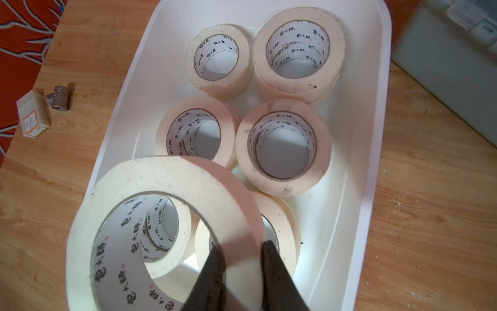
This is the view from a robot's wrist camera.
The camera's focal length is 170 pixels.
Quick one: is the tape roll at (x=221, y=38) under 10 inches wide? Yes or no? Yes
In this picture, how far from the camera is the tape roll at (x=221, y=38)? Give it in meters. 0.303 meters
